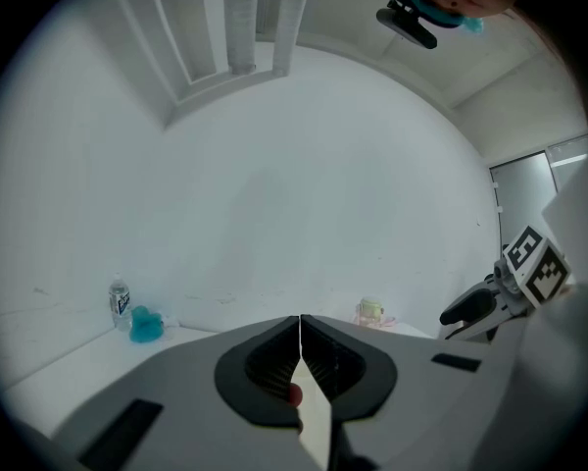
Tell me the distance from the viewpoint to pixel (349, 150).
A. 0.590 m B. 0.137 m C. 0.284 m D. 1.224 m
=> A
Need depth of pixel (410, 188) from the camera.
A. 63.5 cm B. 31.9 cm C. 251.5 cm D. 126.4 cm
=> A
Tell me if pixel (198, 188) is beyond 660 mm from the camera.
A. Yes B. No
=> B
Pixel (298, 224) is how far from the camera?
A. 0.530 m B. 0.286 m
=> A
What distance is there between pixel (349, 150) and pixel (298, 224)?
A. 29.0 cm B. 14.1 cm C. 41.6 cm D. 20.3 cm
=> C
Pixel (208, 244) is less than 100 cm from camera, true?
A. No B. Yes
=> B
